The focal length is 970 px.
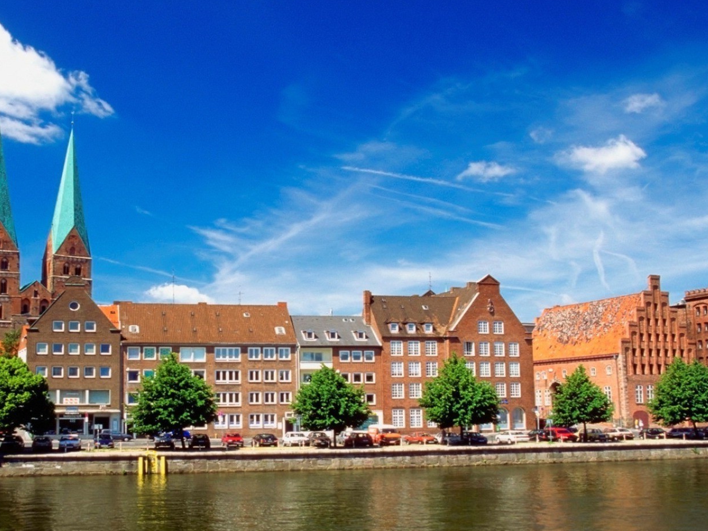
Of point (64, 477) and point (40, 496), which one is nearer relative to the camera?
point (40, 496)

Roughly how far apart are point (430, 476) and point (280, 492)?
16.4m

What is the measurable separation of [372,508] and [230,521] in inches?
374

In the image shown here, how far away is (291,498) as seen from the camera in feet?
208

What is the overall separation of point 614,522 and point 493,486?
58.9ft

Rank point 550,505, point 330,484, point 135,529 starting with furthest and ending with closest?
point 330,484
point 550,505
point 135,529

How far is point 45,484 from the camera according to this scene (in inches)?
2857

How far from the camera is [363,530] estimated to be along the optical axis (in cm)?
5046

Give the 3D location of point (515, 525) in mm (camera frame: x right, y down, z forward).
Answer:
(8529, 13751, 52000)

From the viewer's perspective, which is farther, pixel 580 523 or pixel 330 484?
pixel 330 484

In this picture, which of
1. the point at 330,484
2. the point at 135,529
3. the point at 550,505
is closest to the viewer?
the point at 135,529

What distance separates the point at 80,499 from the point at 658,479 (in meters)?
43.4

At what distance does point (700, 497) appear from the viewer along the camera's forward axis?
63.7 metres

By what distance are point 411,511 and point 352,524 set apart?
19.4 feet

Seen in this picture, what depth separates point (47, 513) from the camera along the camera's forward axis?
5585cm

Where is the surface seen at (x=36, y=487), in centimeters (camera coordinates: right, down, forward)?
(-2335, 1634, 7039)

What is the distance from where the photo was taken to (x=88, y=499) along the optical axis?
206 feet

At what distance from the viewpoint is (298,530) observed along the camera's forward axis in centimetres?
5003

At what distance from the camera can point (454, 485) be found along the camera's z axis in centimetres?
7113

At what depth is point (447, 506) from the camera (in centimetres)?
5914

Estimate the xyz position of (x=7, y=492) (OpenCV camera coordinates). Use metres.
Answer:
(-24.39, 15.95, 67.20)

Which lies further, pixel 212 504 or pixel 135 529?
pixel 212 504

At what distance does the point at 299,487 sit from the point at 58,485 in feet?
60.3
